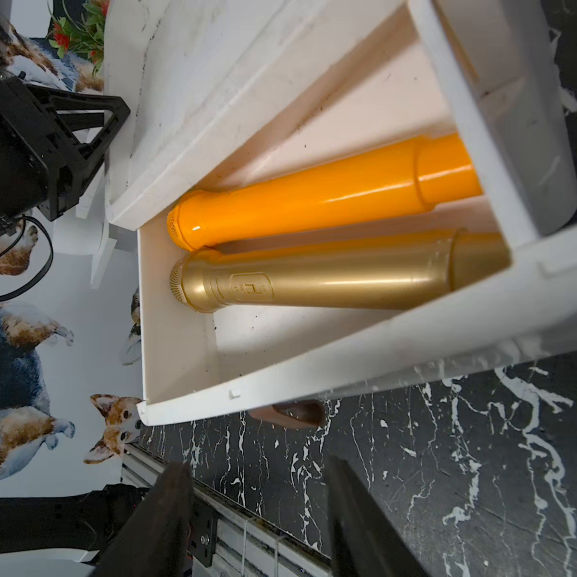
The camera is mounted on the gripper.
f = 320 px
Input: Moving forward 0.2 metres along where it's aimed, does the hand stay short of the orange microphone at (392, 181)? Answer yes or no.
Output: no
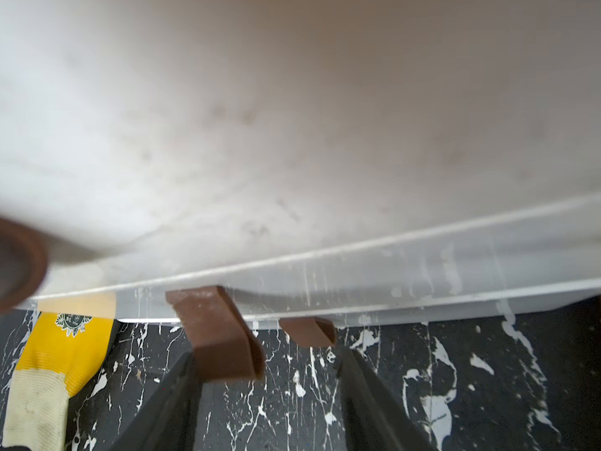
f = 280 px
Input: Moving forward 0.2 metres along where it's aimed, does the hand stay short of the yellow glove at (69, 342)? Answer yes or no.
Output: no
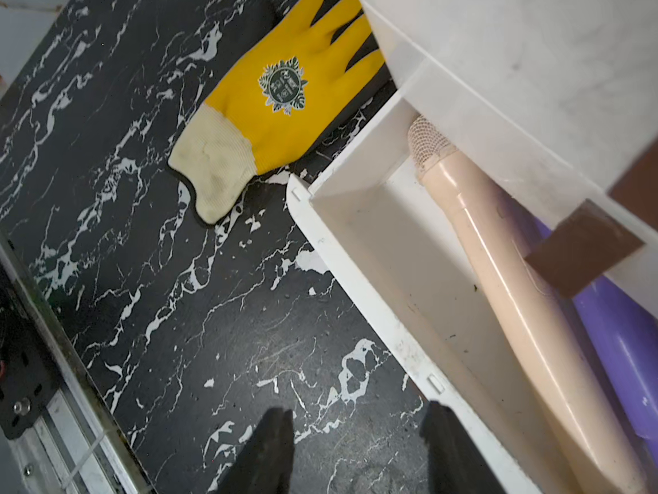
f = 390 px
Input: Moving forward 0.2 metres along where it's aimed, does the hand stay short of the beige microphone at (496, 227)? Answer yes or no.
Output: no
